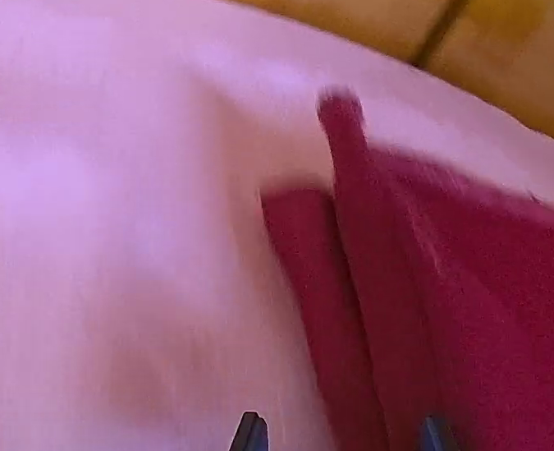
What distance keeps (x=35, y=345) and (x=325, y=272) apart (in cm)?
10.4

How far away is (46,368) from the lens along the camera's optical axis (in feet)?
0.439

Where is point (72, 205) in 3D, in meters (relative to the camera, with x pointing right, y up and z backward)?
(-0.077, 0.009, -0.181)

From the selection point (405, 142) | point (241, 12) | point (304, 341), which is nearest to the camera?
point (304, 341)

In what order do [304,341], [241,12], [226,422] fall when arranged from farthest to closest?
1. [241,12]
2. [304,341]
3. [226,422]

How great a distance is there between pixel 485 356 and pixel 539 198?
0.262 m

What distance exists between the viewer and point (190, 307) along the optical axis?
168mm

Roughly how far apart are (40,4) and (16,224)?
21.2 cm

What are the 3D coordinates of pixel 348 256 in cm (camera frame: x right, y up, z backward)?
(2.6, -1.1, -18.2)

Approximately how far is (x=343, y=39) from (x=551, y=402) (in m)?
0.422

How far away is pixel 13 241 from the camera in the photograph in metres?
0.161

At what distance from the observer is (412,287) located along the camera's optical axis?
0.163m

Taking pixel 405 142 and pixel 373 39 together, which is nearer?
pixel 405 142

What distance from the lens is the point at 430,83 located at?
0.451 metres

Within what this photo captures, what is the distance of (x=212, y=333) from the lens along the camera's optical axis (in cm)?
16.3

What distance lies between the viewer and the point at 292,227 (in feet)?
0.656

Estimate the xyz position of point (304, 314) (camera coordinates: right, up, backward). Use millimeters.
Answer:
(10, -31, -179)

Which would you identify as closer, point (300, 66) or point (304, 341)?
point (304, 341)

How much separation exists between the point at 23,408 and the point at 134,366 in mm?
37

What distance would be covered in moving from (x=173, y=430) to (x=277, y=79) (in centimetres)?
24.6

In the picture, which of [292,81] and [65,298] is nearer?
[65,298]

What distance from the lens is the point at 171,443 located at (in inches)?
5.17

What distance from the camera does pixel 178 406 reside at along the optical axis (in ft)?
0.462
